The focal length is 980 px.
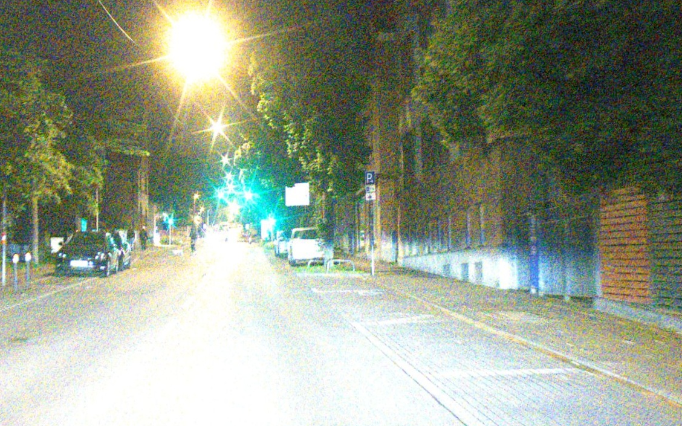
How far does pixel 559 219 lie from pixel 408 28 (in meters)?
14.3

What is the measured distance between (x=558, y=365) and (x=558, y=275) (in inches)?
366

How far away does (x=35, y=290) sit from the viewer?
2292cm

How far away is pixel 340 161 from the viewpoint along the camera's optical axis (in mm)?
31527

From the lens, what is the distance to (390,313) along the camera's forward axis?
57.9ft

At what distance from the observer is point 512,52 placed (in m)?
14.6

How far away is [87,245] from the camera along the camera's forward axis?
104 ft

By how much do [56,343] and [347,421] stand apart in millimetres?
6147

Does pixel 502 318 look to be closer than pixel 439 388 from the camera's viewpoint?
No

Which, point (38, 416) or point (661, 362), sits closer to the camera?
point (38, 416)

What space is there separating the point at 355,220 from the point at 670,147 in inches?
1731

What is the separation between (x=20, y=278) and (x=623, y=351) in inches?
793

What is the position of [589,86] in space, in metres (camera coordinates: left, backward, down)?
(-4.74, -19.16, -2.31)

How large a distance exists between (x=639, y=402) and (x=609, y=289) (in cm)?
893

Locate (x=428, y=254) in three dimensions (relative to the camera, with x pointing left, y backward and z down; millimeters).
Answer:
(-2848, -32140, 1280)

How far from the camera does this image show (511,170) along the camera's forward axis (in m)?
23.2

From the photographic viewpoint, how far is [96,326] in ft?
49.5

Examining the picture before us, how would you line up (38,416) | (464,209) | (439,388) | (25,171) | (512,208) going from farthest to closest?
1. (464,209)
2. (25,171)
3. (512,208)
4. (439,388)
5. (38,416)

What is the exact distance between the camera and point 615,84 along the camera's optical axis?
1587cm

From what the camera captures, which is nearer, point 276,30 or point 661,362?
point 661,362

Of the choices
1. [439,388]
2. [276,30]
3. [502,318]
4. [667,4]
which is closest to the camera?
[439,388]

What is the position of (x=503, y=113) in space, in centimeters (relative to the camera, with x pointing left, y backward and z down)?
(-244, -1504, -144)

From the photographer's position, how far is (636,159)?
16.1 m
